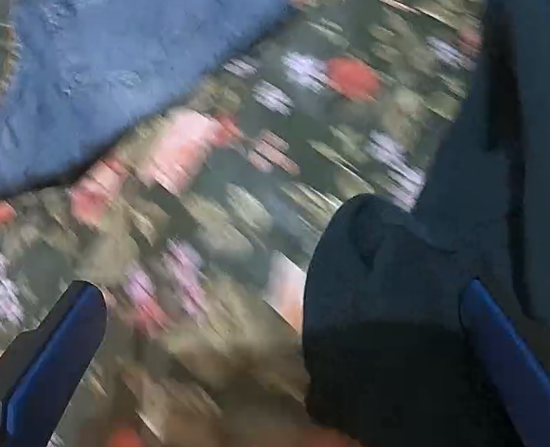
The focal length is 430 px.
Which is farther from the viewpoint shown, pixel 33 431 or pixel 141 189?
pixel 141 189

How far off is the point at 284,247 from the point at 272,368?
0.133ft

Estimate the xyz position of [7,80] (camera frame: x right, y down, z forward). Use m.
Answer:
(-0.212, -0.105, 0.277)

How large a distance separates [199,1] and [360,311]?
22.3 centimetres

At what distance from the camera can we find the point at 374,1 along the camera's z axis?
0.607 ft

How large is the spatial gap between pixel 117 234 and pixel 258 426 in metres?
0.112

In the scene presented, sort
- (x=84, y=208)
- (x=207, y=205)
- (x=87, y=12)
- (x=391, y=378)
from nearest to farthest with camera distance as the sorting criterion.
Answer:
1. (x=391, y=378)
2. (x=207, y=205)
3. (x=84, y=208)
4. (x=87, y=12)

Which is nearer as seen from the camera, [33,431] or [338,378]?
[33,431]

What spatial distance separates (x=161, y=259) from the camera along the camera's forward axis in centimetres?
15.2

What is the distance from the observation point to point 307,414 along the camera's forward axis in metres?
0.116

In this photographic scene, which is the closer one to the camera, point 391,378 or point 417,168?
point 391,378

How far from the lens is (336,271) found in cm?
13.1

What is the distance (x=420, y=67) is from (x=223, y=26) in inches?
4.57

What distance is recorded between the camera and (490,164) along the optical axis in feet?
0.473

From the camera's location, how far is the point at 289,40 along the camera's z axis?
0.183 meters

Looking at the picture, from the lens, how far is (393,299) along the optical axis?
0.120 metres

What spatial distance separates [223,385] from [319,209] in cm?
6.8

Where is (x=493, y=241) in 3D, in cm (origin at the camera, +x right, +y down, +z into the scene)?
(7.1, 0.8, 12.9)

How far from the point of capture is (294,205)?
5.98 inches

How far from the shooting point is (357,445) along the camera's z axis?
0.109 metres

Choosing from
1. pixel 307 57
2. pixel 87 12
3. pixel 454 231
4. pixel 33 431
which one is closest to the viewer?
pixel 33 431

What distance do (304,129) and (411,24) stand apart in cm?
8.3

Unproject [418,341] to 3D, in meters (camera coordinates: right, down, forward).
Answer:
(0.039, 0.033, 0.111)
